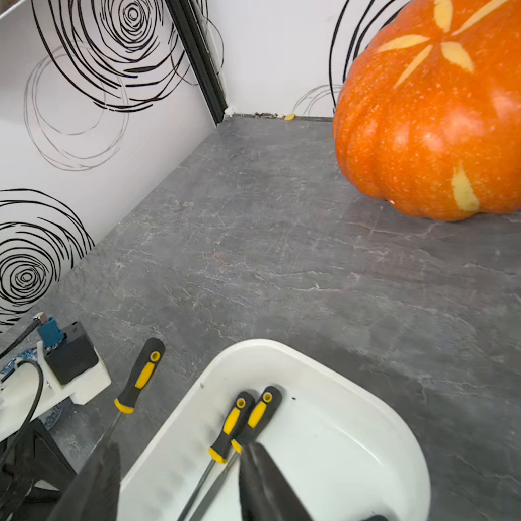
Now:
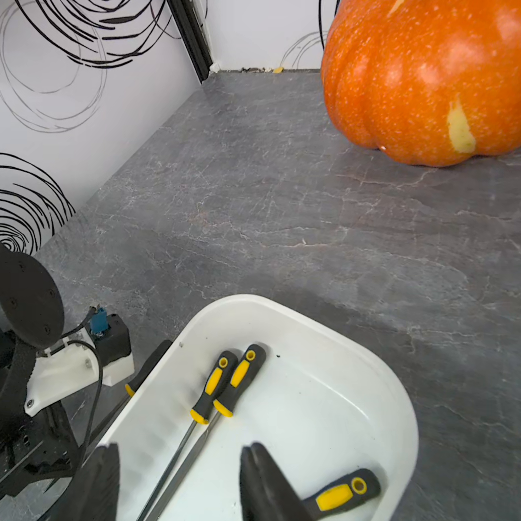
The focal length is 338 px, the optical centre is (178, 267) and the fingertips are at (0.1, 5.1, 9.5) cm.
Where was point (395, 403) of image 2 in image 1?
[408, 454]
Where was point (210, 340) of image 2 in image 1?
[228, 381]
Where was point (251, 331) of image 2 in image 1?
[268, 373]
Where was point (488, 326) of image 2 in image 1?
[496, 378]
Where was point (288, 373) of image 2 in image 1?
[303, 416]
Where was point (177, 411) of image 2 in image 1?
[196, 450]
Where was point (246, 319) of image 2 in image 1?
[263, 362]
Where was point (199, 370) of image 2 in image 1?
[217, 410]
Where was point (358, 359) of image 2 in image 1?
[372, 408]
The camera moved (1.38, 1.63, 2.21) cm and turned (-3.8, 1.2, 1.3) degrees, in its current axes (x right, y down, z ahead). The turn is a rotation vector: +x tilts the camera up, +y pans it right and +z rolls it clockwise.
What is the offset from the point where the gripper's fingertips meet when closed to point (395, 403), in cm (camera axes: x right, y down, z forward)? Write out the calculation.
Match in image 1: (408, 454)
Lens distortion: small, but non-square pixels can throw off triangulation
Estimated depth ≈ 18.4 cm
Right of the camera ≈ 11.9 cm
Down from the camera ≈ 6.9 cm
From the fingertips = (right, down, depth) - fingertips = (11.9, 6.9, 18.4) - (0.1, 5.1, 9.5) = (11.8, 1.8, 8.9) cm
Between the fingers? no
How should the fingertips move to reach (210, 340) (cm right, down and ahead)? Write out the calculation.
Match in image 1: (228, 381)
Lens distortion: small, but non-square pixels can throw off triangulation
Estimated depth ≈ 29.3 cm
Right of the camera ≈ 2.8 cm
Down from the camera ≈ 5.9 cm
From the fingertips = (right, down, depth) - fingertips = (2.8, 5.9, 29.3) - (0.1, 5.1, 9.5) = (2.7, 0.8, 19.8) cm
Between the fingers? no
